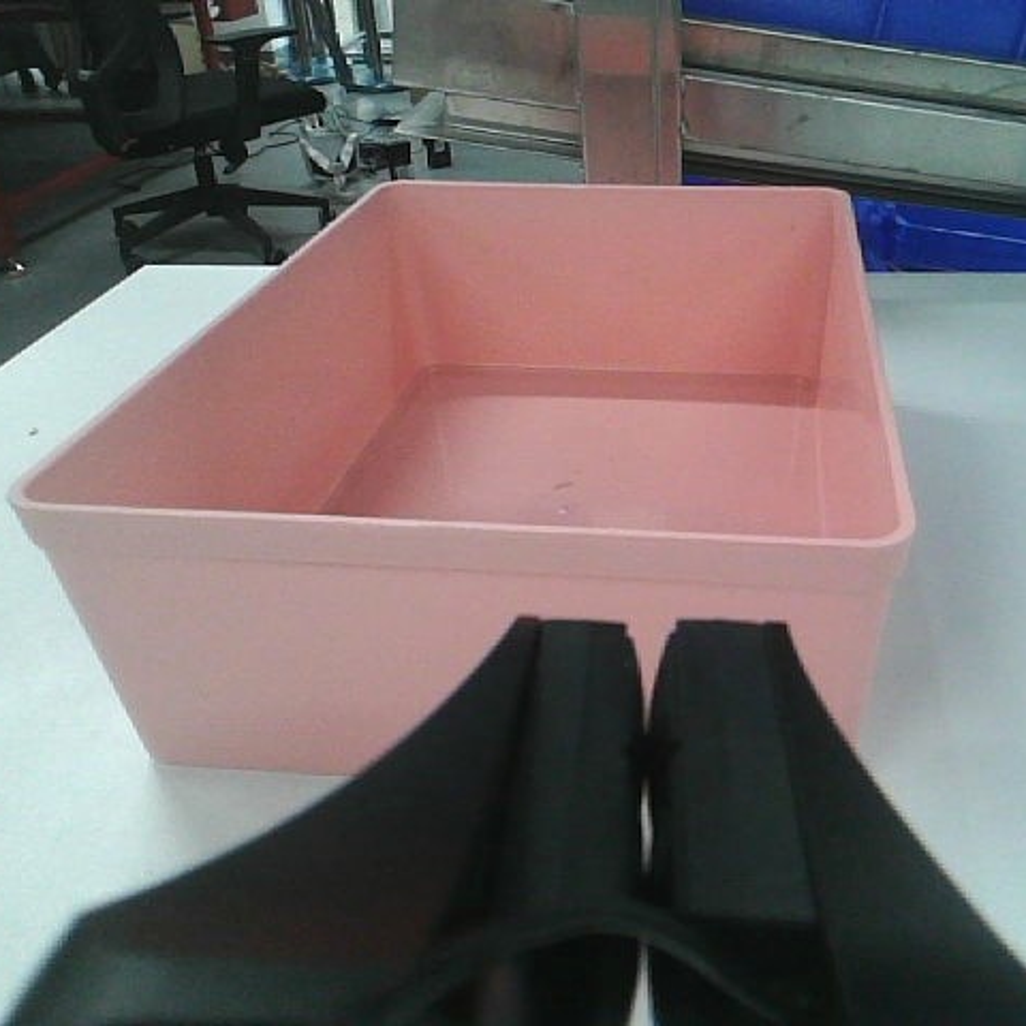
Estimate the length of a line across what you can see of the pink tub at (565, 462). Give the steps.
Real size ≈ 22.7 cm
Edges: (16, 506), (896, 436)
Size in the image = sqrt((896 - 16)^2 + (506 - 436)^2) = 883 px
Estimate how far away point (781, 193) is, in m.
0.505
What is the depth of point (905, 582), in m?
0.399
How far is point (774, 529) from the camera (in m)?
0.426
